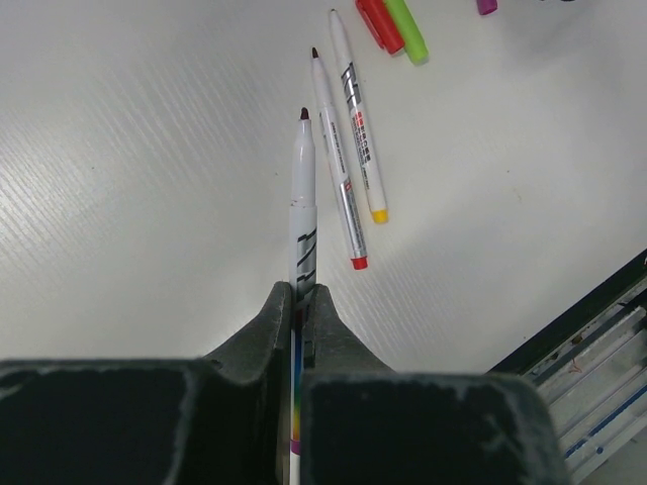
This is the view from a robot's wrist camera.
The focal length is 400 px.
checking depth order, the grey-white pen seen at (304, 193) or the green cap seen at (406, 28) nearer the camera?
Looks like the grey-white pen.
Estimate depth: the surface at (541, 49).
I'd estimate 27.0 centimeters.
Pick the nearer of the surface at (492, 414) and the red cap seen at (379, 22).
The nearer one is the surface at (492, 414).
How much distance separates the camera from the surface at (631, 334)?
30.7 centimeters.
